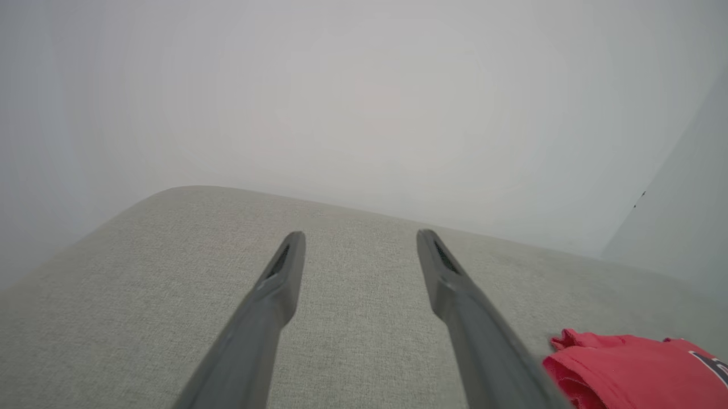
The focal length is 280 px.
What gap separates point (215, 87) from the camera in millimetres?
554

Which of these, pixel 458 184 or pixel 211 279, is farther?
pixel 458 184

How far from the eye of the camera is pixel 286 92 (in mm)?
558

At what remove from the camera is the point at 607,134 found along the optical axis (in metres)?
0.617

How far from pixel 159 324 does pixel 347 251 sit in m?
0.204

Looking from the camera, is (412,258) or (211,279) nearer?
(211,279)

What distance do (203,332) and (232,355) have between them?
214 millimetres

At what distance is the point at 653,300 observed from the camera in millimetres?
408

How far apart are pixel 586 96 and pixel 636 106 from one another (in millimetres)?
134

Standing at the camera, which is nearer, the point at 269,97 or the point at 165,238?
the point at 165,238

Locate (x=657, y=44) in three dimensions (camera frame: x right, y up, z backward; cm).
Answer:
(60.6, 31.2, -53.6)

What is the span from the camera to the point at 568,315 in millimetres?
326

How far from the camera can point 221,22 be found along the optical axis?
19.69 inches

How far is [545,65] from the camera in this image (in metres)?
0.551

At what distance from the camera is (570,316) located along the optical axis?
12.81 inches

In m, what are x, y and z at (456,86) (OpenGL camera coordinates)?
(0.190, 0.220, -0.560)

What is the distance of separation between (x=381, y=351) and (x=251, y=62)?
538mm

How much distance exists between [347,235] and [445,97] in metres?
0.362

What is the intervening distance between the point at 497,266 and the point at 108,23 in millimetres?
808

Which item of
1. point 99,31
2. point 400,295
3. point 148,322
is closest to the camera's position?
point 148,322

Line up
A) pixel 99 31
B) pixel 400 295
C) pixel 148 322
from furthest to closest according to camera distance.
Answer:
pixel 99 31 → pixel 400 295 → pixel 148 322

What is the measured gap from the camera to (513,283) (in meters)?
0.367

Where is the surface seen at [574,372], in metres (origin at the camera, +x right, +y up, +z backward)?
(0.169, -0.142, -0.214)
